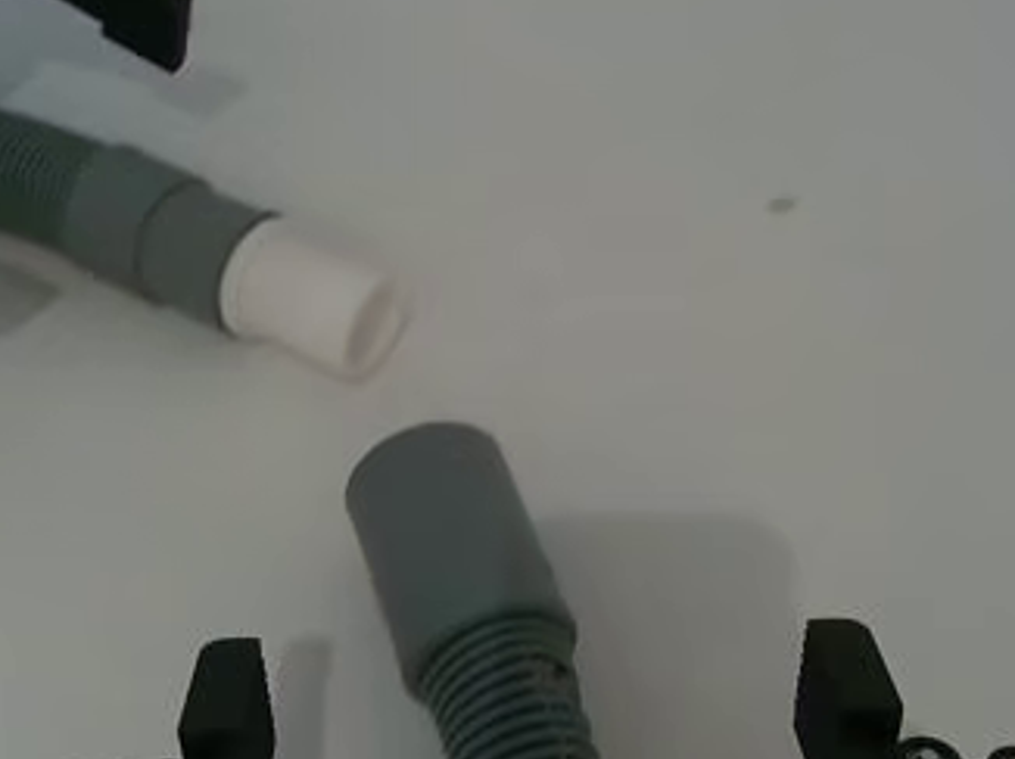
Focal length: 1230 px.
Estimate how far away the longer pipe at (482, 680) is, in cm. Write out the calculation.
Actual size ≈ 2.2 cm
Endpoints: (418, 700), (573, 654)
Size in the image = sqrt((573 - 418)^2 + (700 - 654)^2) = 162 px
Depth = focal length * actual size / size in the image = 1230 * 2.2 / 162 = 16.7 cm
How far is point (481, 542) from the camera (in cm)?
16.4
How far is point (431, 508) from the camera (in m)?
0.169
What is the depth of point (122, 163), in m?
0.222
